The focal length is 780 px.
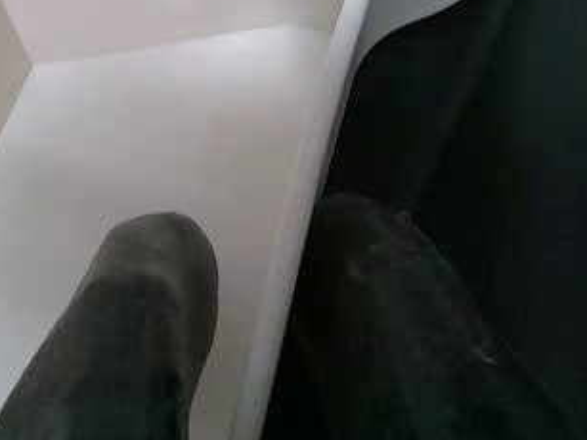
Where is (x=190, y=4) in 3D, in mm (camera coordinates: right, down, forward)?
(-18, -40, 143)

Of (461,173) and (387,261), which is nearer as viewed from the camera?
(387,261)

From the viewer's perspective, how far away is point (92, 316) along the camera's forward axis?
0.070 m

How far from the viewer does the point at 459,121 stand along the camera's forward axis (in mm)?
137

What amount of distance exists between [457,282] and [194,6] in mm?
87

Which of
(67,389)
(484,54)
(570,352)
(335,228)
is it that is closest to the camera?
(67,389)

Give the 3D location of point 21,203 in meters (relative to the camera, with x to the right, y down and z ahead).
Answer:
(-0.048, -0.003, 0.136)

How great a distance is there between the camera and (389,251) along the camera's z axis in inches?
3.12

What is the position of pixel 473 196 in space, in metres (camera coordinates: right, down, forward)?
(0.029, -0.004, 0.130)

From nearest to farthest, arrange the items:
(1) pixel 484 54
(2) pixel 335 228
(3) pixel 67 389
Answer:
1. (3) pixel 67 389
2. (2) pixel 335 228
3. (1) pixel 484 54

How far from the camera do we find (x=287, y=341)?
10.9cm

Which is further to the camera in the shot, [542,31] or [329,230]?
[542,31]

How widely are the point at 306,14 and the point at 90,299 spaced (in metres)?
0.090

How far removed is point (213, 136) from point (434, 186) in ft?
0.128

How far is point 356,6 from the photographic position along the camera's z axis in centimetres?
10.7

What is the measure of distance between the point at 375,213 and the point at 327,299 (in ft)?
0.042

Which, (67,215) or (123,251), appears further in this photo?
(67,215)

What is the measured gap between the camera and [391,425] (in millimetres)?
65

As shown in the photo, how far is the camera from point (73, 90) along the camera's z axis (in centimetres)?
14.8

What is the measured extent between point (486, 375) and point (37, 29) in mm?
114

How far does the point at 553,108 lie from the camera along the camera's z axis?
0.453 feet

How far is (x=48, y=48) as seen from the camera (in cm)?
15.1

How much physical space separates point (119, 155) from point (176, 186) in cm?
1.3
